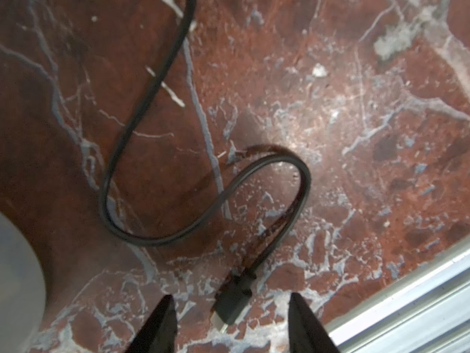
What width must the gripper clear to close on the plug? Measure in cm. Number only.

1.2

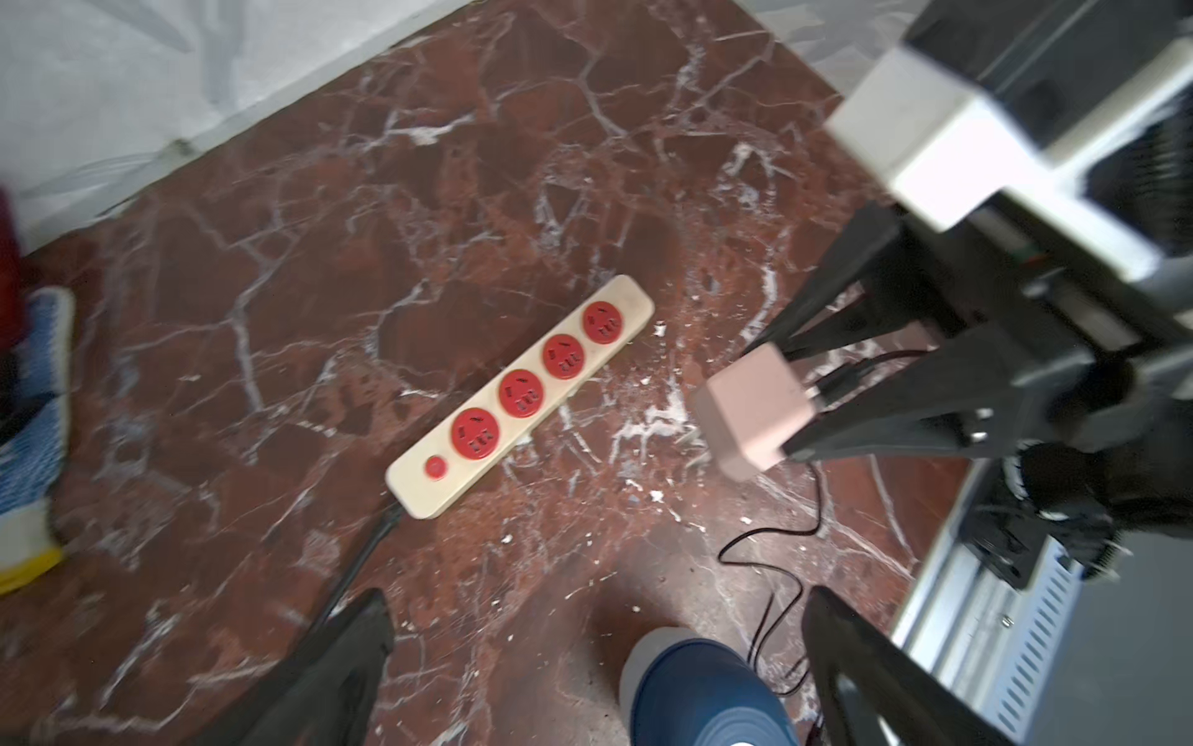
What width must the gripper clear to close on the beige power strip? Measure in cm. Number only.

4.8

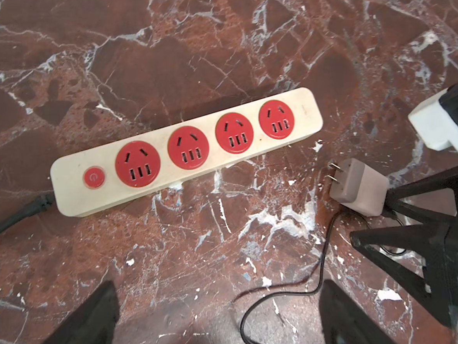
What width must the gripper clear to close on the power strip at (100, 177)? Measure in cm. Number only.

4.7

